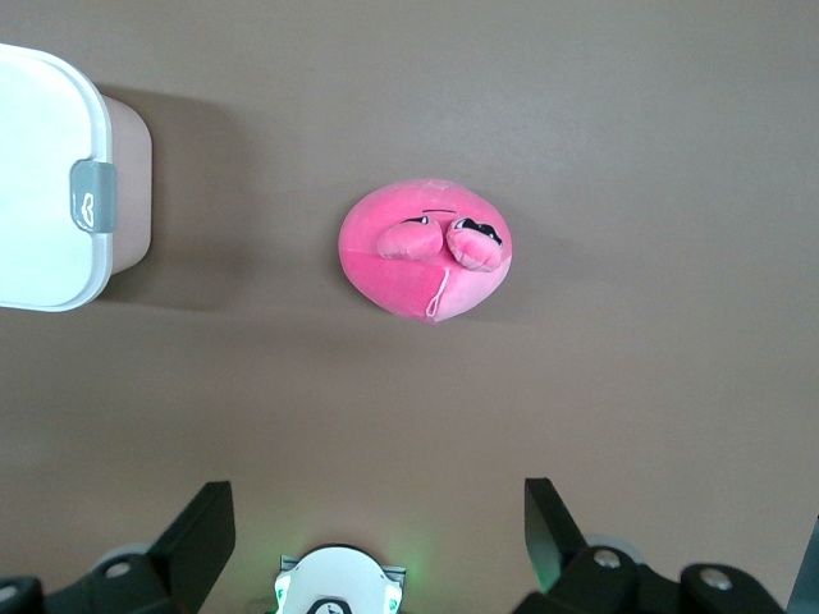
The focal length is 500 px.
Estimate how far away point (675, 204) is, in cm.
60.1
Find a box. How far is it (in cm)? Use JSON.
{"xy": [45, 179], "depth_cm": 45.2}
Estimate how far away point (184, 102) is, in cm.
57.6
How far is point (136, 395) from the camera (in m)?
0.669
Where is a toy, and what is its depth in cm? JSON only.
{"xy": [426, 250], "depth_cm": 42.8}
